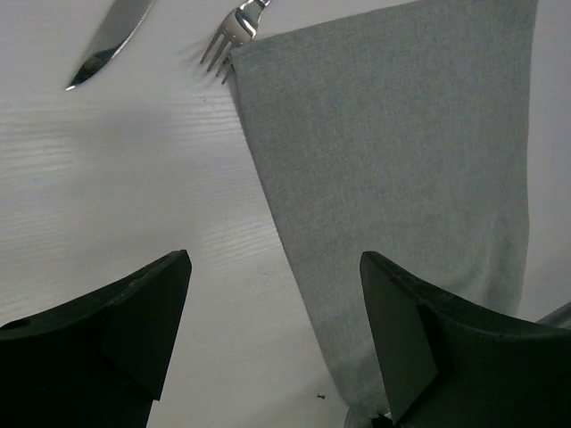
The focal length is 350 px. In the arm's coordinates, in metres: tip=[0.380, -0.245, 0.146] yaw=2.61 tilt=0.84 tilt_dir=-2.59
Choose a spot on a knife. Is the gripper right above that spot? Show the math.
Knife: pixel (126, 17)
Going straight down, the gripper lands at: (197, 213)
Error right in the picture ≈ -0.042 m
Error up in the picture ≈ 0.132 m
Picture right, in the arm's axes = (cos(yaw), sin(yaw)) = (cos(2.61), sin(2.61)) = (-0.862, 0.507)
Picture up, in the arm's axes = (-sin(yaw), cos(yaw)) = (-0.507, -0.862)
Move = error right × picture right + error up × picture up = -0.042 × (-0.862, 0.507) + 0.132 × (-0.507, -0.862) = (-0.031, -0.135) m
Target = tip + move = (0.380, -0.245) + (-0.031, -0.135) = (0.349, -0.380) m
Distance to move = √((-0.031)² + (-0.135)²) = 0.139 m
Lined up (within 0.02 m)? 0.139 ≥ 0.02, so no
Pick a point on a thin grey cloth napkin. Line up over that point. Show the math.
Thin grey cloth napkin: pixel (385, 115)
Going straight down, the gripper lands at: (197, 213)
Error right in the picture ≈ 0.183 m
Error up in the picture ≈ 0.082 m
Picture right, in the arm's axes = (cos(yaw), sin(yaw)) = (cos(2.61), sin(2.61)) = (-0.862, 0.507)
Picture up, in the arm's axes = (-sin(yaw), cos(yaw)) = (-0.507, -0.862)
Move = error right × picture right + error up × picture up = 0.183 × (-0.862, 0.507) + 0.082 × (-0.507, -0.862) = (-0.199, 0.022) m
Target = tip + move = (0.380, -0.245) + (-0.199, 0.022) = (0.181, -0.223) m
Distance to move = √((-0.199)² + 0.022²) = 0.200 m
Lined up before the move (within 0.02 m)? 0.200 ≥ 0.02, so no
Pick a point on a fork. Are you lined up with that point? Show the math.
Fork: pixel (236, 30)
Going straight down, the gripper lands at: (197, 213)
Error right in the picture ≈ 0.033 m
Error up in the picture ≈ 0.135 m
Picture right, in the arm's axes = (cos(yaw), sin(yaw)) = (cos(2.61), sin(2.61)) = (-0.862, 0.507)
Picture up, in the arm's axes = (-sin(yaw), cos(yaw)) = (-0.507, -0.862)
Move = error right × picture right + error up × picture up = 0.033 × (-0.862, 0.507) + 0.135 × (-0.507, -0.862) = (-0.097, -0.100) m
Target = tip + move = (0.380, -0.245) + (-0.097, -0.100) = (0.283, -0.345) m
Distance to move = √((-0.097)² + (-0.100)²) = 0.139 m
Lined up (within 0.02 m)? 0.139 ≥ 0.02, so no
